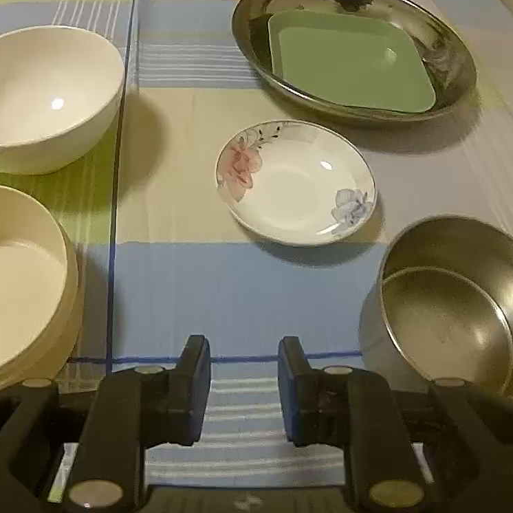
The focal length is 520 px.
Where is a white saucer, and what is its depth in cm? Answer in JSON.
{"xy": [296, 183], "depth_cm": 34.8}
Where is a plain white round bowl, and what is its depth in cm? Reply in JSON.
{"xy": [31, 97], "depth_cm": 34.1}
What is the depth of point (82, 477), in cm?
6.3
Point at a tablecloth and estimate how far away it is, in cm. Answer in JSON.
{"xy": [190, 268], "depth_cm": 30.4}
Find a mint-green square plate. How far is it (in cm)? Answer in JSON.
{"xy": [349, 62], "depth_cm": 43.8}
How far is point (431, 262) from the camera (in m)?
0.302
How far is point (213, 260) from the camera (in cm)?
30.9
